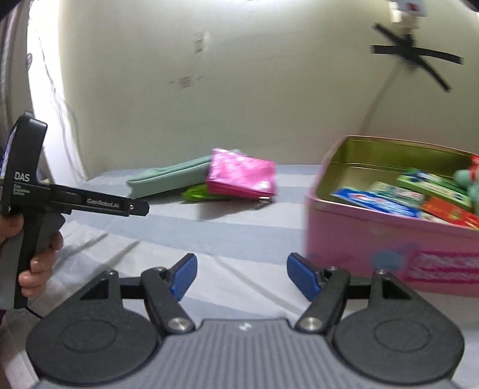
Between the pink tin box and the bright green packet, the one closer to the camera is the pink tin box.
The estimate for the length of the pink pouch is 98 mm.
